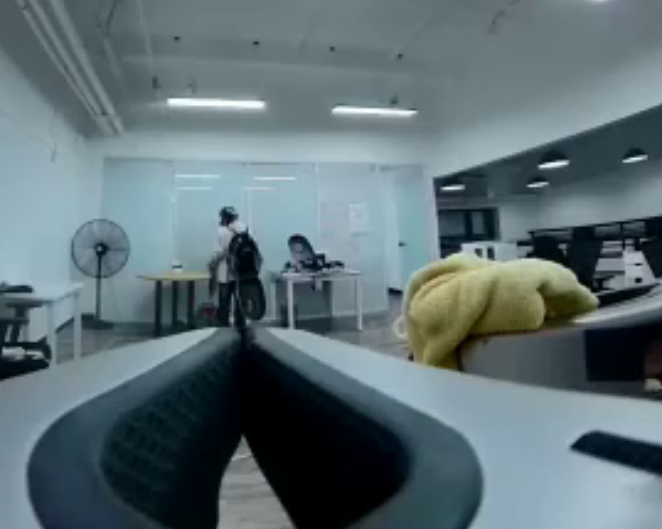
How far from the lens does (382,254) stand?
6448 mm

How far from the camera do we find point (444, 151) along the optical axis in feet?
21.207

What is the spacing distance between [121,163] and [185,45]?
2.154m

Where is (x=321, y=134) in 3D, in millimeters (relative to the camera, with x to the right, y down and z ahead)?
(-122, -2196, 6133)

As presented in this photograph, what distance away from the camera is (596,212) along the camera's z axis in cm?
522.5

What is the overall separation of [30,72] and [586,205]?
24.824ft

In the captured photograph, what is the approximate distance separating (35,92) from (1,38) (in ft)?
3.079

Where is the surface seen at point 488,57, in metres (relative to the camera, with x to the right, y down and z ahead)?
(2.679, -3.118, 5.325)

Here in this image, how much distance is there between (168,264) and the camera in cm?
533.0

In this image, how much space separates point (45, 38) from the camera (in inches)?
88.83

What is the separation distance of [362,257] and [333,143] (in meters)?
1.969

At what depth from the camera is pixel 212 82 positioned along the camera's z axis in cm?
523.5

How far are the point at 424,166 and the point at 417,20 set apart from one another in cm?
282.3

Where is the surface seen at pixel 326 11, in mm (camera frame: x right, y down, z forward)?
(53, -3138, 3997)

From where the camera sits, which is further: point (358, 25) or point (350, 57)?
point (350, 57)

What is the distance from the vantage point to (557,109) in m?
4.570

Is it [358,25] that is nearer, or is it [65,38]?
[65,38]

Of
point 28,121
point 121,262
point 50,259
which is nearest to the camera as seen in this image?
point 28,121

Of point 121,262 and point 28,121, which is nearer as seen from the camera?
point 28,121

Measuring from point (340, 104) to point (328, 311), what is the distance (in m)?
3.460

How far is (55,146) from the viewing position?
362.2 cm

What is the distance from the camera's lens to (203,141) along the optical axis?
18.113 feet

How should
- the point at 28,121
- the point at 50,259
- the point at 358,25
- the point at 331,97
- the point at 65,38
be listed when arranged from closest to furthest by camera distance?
the point at 65,38 < the point at 28,121 < the point at 50,259 < the point at 358,25 < the point at 331,97
